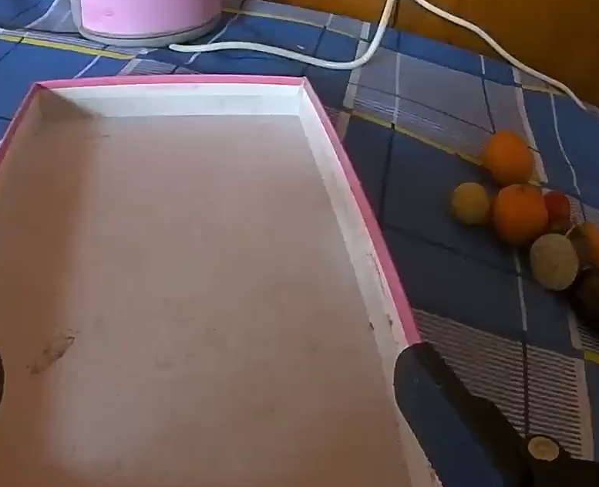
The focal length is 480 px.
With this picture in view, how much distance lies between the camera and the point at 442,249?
0.272 m

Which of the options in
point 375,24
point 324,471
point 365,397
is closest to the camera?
point 324,471

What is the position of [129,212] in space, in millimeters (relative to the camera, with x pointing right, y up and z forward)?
(-89, 16, 238)

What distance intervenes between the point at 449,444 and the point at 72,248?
0.651ft

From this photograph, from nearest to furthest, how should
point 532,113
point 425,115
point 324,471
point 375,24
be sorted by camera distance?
point 324,471, point 425,115, point 532,113, point 375,24

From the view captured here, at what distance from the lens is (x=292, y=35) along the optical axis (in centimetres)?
43.6

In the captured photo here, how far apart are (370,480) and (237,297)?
10.1 cm

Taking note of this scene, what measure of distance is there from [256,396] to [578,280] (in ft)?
0.678

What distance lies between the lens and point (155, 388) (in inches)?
6.96

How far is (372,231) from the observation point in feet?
0.729

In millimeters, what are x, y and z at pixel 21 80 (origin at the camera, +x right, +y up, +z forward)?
(-225, 134, 324)

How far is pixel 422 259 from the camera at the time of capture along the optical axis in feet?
0.861

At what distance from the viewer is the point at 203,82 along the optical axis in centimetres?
29.8

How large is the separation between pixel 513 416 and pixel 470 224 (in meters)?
0.128

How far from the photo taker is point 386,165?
0.315m

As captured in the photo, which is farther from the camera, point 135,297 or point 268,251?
point 268,251

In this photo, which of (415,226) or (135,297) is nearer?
(135,297)

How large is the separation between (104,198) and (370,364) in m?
0.163

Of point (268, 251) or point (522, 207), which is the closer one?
point (268, 251)

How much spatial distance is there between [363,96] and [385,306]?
22.2 cm

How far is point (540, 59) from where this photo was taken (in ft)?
1.617

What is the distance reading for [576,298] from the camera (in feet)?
0.839

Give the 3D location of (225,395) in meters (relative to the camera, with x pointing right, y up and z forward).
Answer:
(-0.028, -0.061, 0.181)
